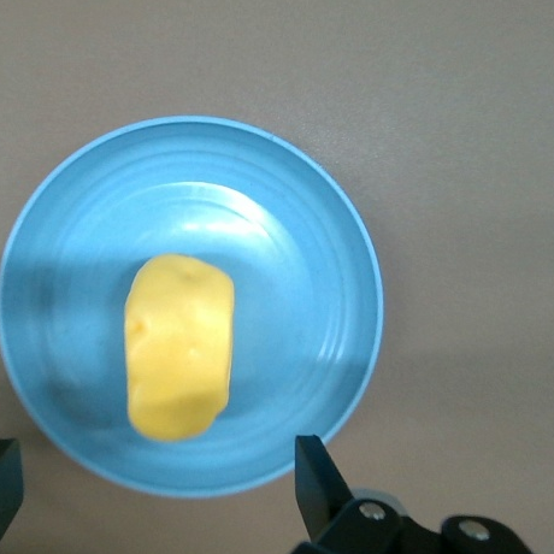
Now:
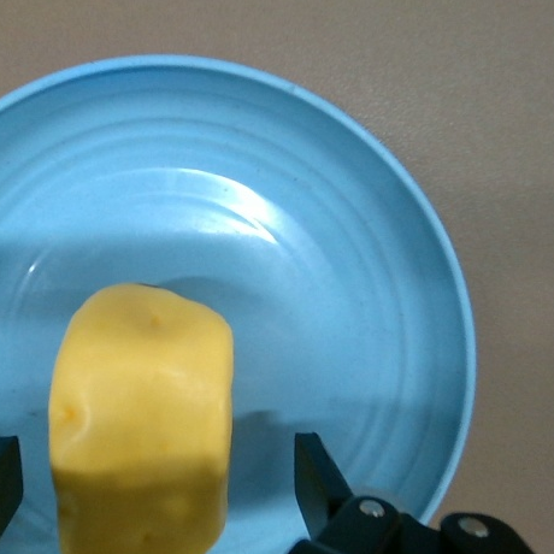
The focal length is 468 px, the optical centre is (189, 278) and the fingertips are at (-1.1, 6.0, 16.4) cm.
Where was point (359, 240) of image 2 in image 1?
[315, 230]
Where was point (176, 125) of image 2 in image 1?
[198, 156]
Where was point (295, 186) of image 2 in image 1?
[275, 194]
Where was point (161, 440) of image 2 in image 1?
[192, 342]
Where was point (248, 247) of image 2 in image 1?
[245, 234]
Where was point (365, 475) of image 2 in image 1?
[310, 396]
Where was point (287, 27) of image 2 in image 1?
[271, 93]
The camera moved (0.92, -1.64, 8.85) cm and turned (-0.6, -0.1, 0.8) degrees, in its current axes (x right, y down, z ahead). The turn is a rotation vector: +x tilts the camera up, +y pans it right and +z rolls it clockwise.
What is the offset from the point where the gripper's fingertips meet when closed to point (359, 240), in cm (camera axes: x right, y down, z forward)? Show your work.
In image 1: (315, 230)
Lens distortion: small
Without the rotation = (315, 230) rotated by (0.6, 0.1, -0.8) degrees = (315, 223)
Parallax in x = 315 - 359 = -44 px
Pixels from centre = 315 - 189 = 126 px
Depth = (focal length × move right - pixels from centre × move ahead) / parallax = (468 × 0.92 - 126 × 8.85) / (-44) = (430.56 - 1115.1) / (-44) = -684.54 / (-44) = 15.6 cm
Right of the camera = (x - centre x) × depth / focal length = (359 - 189) × 15.6 / 468 = 5.7 cm
Down from the camera = (y - centre y) × depth / focal length = (240 - 278) × 15.6 / 468 = -1.3 cm
From the fingertips = (right, down, depth) - fingertips = (5.7, -1.3, 15.6) - (-1.1, 6.0, 16.4) = (6.8, -7.3, -0.8) cm
Between the fingers? no
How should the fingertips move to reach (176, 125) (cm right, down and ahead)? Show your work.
In image 1: (198, 156)
Lens distortion: small, but the parallax is too slight for a reliable depth
Estimated depth ≈ 15.0 cm
Right of the camera = (x - centre x) × depth / focal length = (176 - 189) × 15.0 / 468 = -0.4 cm
Down from the camera = (y - centre y) × depth / focal length = (125 - 278) × 15.0 / 468 = -4.9 cm
From the fingertips = (right, down, depth) - fingertips = (-0.4, -4.9, 15.0) - (-1.1, 6.0, 16.4) = (0.7, -10.9, -1.4) cm
Between the fingers? no
